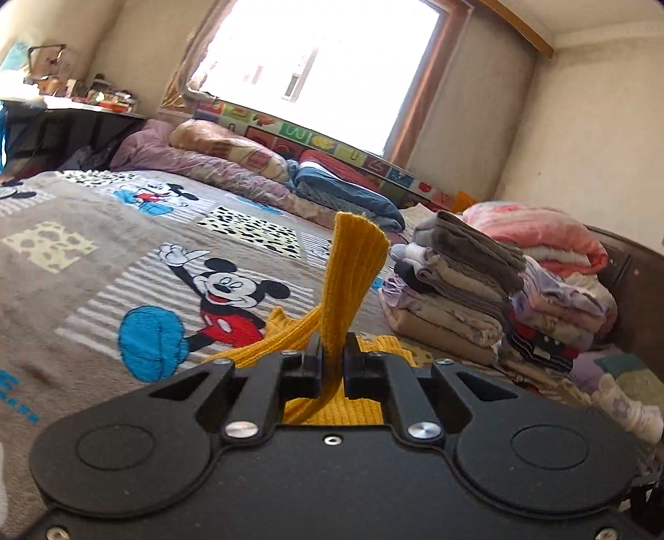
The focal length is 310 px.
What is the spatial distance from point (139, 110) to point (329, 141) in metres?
1.231

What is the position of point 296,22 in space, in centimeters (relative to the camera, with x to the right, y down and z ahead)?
(-23.2, -154.8, 149.4)

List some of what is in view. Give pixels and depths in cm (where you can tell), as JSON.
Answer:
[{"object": "cartoon-mouse blanket", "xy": [83, 270], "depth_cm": 31.7}, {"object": "yellow sleeve", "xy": [353, 270]}]

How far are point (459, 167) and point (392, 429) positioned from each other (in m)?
2.151

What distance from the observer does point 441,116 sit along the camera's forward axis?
69.61 inches

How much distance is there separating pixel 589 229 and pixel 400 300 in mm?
1311

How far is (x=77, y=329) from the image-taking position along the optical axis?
0.229 m

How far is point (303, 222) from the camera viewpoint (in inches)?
47.59

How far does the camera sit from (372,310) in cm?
61.3

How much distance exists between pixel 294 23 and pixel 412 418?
2.143 m

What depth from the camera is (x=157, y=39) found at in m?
1.311

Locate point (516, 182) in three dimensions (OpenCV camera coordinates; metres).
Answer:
(1.257, -0.585, 1.807)

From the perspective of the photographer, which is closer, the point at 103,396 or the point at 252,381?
the point at 252,381

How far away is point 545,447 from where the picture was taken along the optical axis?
0.151ft

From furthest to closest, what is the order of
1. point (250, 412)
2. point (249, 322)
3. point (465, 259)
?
1. point (465, 259)
2. point (249, 322)
3. point (250, 412)

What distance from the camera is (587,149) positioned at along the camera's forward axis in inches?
48.54

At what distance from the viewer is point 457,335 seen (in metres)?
0.568

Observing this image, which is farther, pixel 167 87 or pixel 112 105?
pixel 167 87
